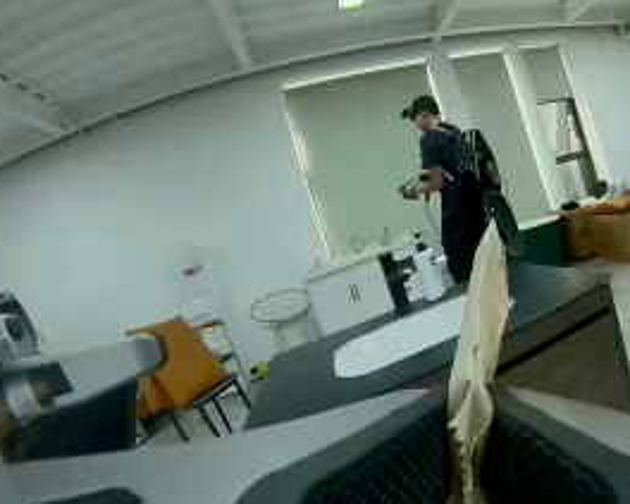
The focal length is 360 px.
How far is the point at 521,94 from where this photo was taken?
348.6 centimetres

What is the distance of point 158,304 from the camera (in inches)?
140.09

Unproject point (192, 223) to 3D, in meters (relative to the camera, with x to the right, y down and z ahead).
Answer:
(-1.150, -0.250, 3.559)

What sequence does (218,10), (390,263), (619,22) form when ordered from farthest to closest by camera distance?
1. (619,22)
2. (218,10)
3. (390,263)

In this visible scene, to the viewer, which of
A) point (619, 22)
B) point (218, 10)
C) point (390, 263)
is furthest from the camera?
point (619, 22)

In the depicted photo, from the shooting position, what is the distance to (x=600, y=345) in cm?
61.3

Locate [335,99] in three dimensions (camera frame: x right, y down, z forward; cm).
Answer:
(13.9, -156.1, 361.8)

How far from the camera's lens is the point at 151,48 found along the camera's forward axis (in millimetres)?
2896

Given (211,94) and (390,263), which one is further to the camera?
(211,94)

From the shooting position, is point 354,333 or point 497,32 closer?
point 354,333

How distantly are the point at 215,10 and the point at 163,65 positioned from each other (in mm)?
1074

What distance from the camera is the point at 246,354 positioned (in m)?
3.59

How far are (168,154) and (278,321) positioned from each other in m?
1.86

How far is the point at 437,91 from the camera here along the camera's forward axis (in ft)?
11.58

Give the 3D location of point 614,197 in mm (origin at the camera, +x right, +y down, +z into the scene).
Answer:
(2560, -446, 2379)

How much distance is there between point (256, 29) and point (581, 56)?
12.714 feet

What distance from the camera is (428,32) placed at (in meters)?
3.22

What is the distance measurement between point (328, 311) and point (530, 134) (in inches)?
119.03

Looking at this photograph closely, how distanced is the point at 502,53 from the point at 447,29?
0.92 meters

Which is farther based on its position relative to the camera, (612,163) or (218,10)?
(612,163)

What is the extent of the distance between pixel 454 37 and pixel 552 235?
253.4 cm

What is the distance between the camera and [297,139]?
3620 millimetres

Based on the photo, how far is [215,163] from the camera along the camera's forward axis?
3.56 meters
